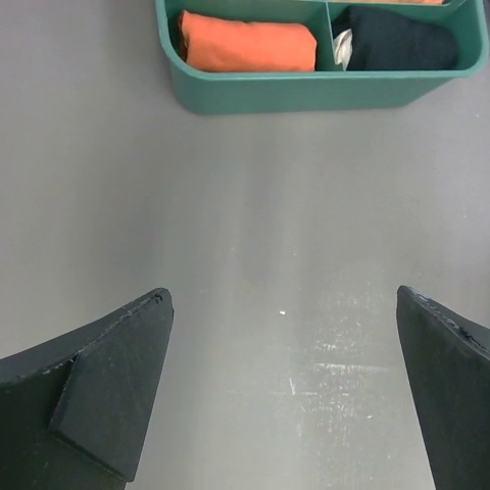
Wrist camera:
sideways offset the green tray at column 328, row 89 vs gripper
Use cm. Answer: 3.2 right
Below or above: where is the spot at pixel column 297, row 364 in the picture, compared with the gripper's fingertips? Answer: Below
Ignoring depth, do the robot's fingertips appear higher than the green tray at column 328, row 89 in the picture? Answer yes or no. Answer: No
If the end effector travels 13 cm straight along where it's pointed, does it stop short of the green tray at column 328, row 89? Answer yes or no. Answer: Yes
